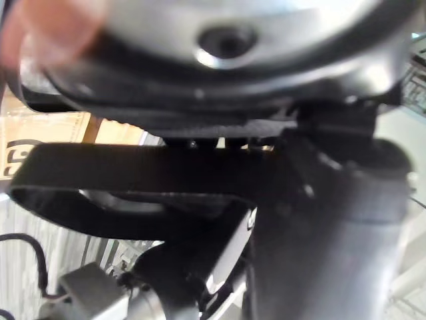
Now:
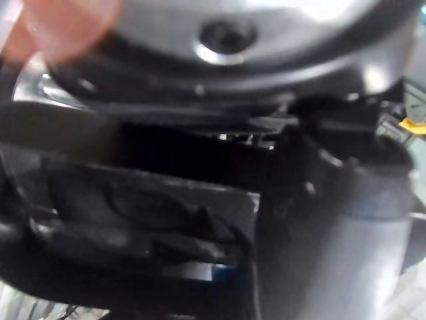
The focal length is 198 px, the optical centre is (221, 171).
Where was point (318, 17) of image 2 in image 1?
moved
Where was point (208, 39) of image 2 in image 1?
moved
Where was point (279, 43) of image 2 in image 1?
moved
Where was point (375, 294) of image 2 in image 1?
on the gripper
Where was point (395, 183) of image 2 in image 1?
on the gripper
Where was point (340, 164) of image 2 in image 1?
on the gripper
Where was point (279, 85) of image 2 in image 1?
moved
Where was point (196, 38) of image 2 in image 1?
moved
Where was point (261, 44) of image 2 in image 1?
moved
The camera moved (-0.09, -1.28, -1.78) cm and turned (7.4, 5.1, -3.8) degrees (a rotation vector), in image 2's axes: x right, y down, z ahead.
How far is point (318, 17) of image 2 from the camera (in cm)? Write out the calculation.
Match in image 1: it moved, so can't triangulate
Estimated depth ≈ 4.2 cm
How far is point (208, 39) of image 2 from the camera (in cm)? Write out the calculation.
Match in image 1: it moved, so can't triangulate
Estimated depth ≈ 4.6 cm
